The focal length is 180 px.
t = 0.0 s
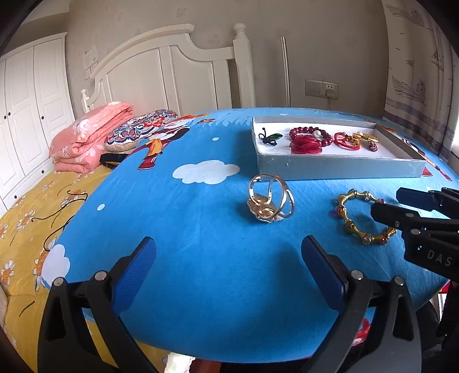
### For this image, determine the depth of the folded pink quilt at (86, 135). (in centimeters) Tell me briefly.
Depth: 67.6 centimetres.

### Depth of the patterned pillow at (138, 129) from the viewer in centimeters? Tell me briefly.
About 61.3 centimetres.

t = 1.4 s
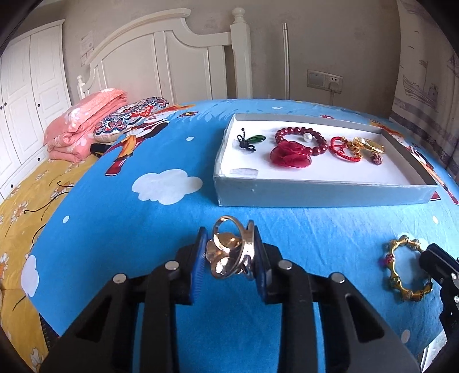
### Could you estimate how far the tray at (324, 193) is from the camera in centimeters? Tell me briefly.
13.4 centimetres or so.

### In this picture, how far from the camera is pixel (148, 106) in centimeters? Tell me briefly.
Maybe 60.6 centimetres.

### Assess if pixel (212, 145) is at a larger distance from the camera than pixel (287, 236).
yes

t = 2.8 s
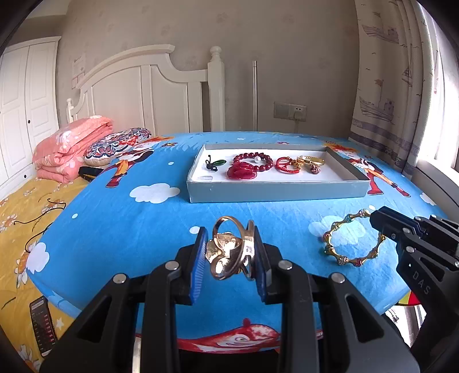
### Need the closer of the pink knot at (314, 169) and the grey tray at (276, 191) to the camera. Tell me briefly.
The grey tray is closer to the camera.

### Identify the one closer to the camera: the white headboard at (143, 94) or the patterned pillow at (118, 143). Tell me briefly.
The nearer one is the patterned pillow.

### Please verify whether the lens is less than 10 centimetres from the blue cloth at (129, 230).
no

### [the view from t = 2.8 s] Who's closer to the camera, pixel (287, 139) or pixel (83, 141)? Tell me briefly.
Going with pixel (287, 139).

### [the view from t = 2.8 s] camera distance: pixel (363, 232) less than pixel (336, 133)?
yes

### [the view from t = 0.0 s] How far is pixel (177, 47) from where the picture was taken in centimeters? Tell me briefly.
Around 71.3 centimetres.

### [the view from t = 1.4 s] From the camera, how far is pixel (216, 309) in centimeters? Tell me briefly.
Depth: 9.2 centimetres.

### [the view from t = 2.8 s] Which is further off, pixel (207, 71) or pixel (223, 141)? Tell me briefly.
My answer is pixel (207, 71).

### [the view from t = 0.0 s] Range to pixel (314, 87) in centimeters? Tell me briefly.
It's about 70.3 centimetres away.

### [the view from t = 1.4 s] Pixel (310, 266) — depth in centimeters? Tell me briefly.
It's about 10.7 centimetres away.

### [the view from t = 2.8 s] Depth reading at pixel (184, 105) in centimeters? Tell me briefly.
88.8 centimetres.

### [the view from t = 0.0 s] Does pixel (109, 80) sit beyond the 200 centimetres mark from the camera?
no

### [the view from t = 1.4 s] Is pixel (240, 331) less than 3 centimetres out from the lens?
no

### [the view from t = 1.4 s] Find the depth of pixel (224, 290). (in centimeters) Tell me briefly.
10.2 centimetres.

